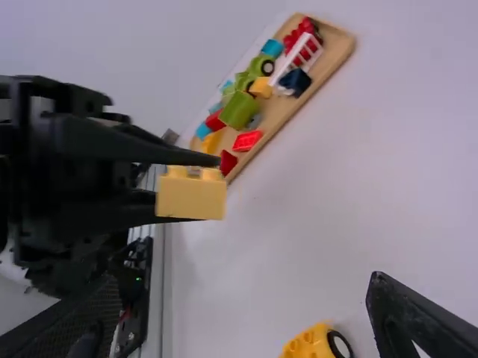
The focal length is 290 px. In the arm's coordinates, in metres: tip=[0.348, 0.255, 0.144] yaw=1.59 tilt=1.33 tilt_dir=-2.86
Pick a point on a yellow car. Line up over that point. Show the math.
Yellow car: at (319, 342)
Going straight down, the gripper lands: below the image
Error right in the image ≈ -0.077 m
Error up in the image ≈ 0.027 m
Image right, in the arm's axes = (cos(yaw), sin(yaw)) = (cos(1.59), sin(1.59)) = (-0.019, 1.000)
Image up, in the arm's axes = (-sin(yaw), cos(yaw)) = (-1.000, -0.019)
Move = error right · image right + error up · image up = -0.077 · (-0.019, 1.000) + 0.027 · (-1.000, -0.019) = (-0.026, -0.078) m
Target = tip + move = (0.348, 0.255) + (-0.026, -0.078) = (0.322, 0.177) m
Length of the move = √((-0.026)² + (-0.078)²) = 0.082 m
Lined up already (within 0.02 m)? 0.082 ≥ 0.02, so no
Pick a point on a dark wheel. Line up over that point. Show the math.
Dark wheel: at (340, 347)
Going straight down, the gripper lands: below the image
Error right in the image ≈ -0.073 m
Error up in the image ≈ 0.027 m
Image right, in the arm's axes = (cos(yaw), sin(yaw)) = (cos(1.59), sin(1.59)) = (-0.019, 1.000)
Image up, in the arm's axes = (-sin(yaw), cos(yaw)) = (-1.000, -0.019)
Move = error right · image right + error up · image up = -0.073 · (-0.019, 1.000) + 0.027 · (-1.000, -0.019) = (-0.026, -0.074) m
Target = tip + move = (0.348, 0.255) + (-0.026, -0.074) = (0.322, 0.181) m
Length of the move = √((-0.026)² + (-0.074)²) = 0.078 m
Lined up already (within 0.02 m)? 0.078 ≥ 0.02, so no
